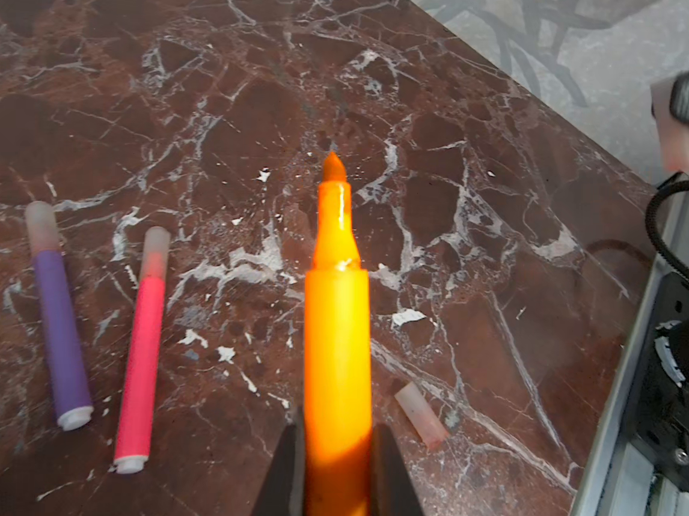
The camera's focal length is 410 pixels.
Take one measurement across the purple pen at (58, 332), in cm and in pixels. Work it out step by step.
Real span ≈ 13.4 cm
Opposite edges: (33, 202), (77, 427)
Apparent span = √((77 - 33)² + (427 - 202)²) = 229 px
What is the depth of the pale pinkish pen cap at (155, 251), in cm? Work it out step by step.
Real span ≈ 3.3 cm
Opposite edges: (152, 276), (159, 226)
Apparent span = √((159 - 152)² + (276 - 226)²) = 50 px
Depth = focal length × real span / apparent span = 410 × 3.3 / 50 = 27.1 cm
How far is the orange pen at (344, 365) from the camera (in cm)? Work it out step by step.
Real span ≈ 1.4 cm
Opposite edges: (305, 365), (370, 365)
Apparent span = 370 - 305 = 65 px
Depth = focal length × real span / apparent span = 410 × 1.4 / 65 = 8.8 cm
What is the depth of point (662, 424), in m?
0.304
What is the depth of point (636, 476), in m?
0.287
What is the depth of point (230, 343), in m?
0.256
